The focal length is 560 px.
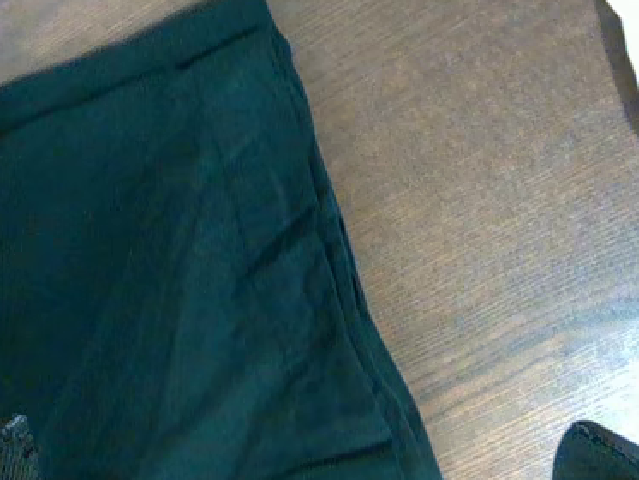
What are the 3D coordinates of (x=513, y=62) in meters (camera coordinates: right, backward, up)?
(0.099, -0.290, 0.091)

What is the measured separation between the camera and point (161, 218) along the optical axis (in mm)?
305

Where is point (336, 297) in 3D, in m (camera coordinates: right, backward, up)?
(0.008, -0.284, -0.029)

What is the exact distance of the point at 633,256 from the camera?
27.2cm

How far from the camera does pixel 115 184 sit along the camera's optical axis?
0.31m

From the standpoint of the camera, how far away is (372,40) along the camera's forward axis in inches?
11.90

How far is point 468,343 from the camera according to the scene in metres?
0.28

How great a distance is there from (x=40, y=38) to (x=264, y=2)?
0.471 ft

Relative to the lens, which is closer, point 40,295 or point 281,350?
point 281,350

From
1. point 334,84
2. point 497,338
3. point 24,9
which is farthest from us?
point 24,9

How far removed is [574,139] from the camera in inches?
11.09

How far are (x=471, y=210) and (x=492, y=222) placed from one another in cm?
1.2

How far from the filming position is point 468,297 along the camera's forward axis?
28.1 cm

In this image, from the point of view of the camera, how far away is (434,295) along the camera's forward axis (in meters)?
0.28

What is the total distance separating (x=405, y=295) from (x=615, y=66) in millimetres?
155

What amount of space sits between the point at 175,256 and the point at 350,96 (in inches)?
5.06

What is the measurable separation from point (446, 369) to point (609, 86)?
16.2cm

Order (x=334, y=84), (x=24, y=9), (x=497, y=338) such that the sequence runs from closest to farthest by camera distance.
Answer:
(x=497, y=338) → (x=334, y=84) → (x=24, y=9)

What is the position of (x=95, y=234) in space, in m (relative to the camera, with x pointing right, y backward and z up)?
(-0.127, -0.310, 0.003)

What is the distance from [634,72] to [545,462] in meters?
0.20

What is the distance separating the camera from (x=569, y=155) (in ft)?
0.92

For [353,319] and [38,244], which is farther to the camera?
[38,244]

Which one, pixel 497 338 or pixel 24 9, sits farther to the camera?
pixel 24 9
